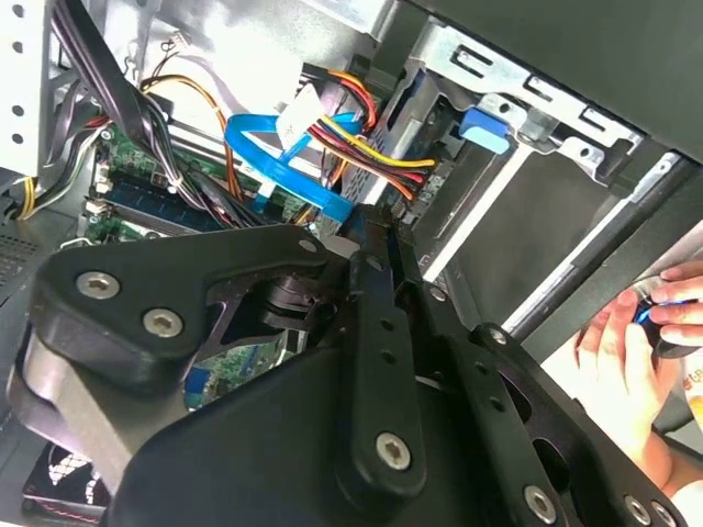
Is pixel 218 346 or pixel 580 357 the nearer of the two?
pixel 218 346

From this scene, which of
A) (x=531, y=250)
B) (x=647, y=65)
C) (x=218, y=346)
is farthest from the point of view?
(x=531, y=250)

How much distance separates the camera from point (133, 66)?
22.3cm

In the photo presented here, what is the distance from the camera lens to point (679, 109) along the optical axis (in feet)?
0.424

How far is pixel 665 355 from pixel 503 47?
38.8cm

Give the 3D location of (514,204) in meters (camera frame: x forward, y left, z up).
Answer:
(0.248, -0.094, 0.032)

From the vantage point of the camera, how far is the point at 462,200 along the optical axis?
170 mm

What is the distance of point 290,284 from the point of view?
0.108 m

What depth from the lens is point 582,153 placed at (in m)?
0.153

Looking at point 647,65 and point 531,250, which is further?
point 531,250

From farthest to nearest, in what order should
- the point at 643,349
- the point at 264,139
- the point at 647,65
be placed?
1. the point at 643,349
2. the point at 264,139
3. the point at 647,65

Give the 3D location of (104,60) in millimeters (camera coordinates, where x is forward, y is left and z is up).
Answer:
(159, 90, 74)

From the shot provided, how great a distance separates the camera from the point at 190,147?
0.999 feet

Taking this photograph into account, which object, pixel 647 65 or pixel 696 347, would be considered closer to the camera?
pixel 647 65

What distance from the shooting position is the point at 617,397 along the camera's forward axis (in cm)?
41.8

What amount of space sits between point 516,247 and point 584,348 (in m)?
0.257

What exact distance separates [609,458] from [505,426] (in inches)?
1.09

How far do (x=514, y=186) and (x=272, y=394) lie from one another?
224mm

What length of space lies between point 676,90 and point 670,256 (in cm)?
32.5

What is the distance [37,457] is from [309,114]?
0.340m

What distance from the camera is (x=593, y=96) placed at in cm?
12.6

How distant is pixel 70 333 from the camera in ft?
0.209

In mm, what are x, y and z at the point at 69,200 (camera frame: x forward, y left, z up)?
(326, 211, 46)
